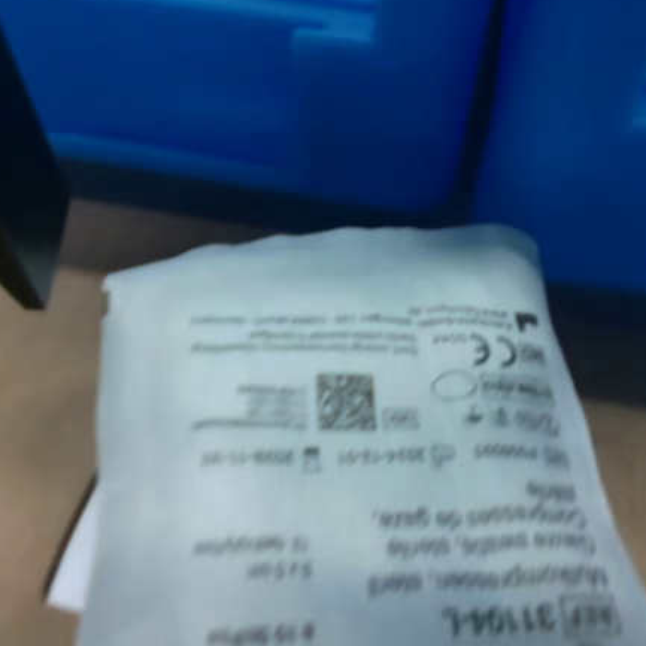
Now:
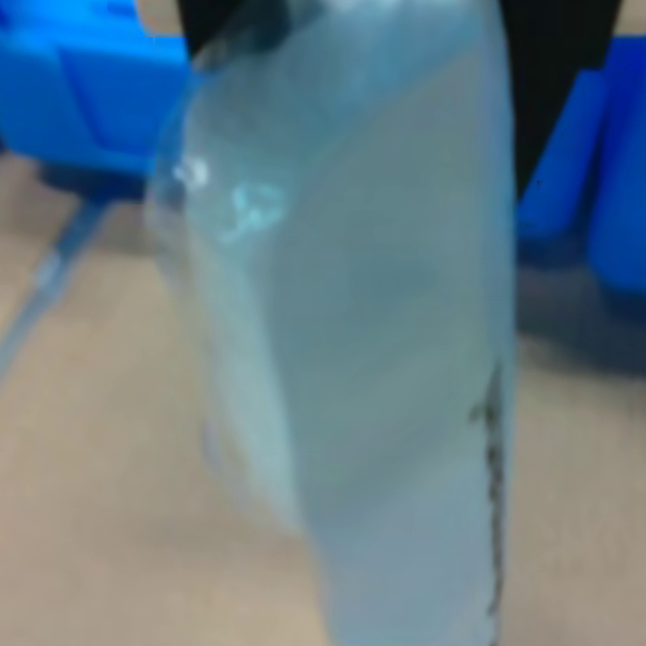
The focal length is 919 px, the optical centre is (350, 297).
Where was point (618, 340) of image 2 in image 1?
hidden
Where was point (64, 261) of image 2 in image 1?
out of view
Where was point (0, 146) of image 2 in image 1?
out of view
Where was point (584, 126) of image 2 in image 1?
[449, 46]
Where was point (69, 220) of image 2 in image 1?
out of view
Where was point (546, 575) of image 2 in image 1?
out of view
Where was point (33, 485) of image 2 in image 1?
out of view
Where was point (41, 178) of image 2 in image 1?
out of view
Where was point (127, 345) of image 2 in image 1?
out of view
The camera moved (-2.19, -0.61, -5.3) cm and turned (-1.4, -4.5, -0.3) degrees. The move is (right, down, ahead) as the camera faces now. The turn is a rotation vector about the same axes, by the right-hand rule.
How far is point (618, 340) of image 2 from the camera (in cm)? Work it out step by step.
Match in image 1: hidden, so can't triangulate
Estimated depth ≈ 22.7 cm
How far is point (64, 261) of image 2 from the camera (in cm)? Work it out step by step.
Match in image 1: out of view, so can't triangulate
Estimated depth ≈ 23.9 cm
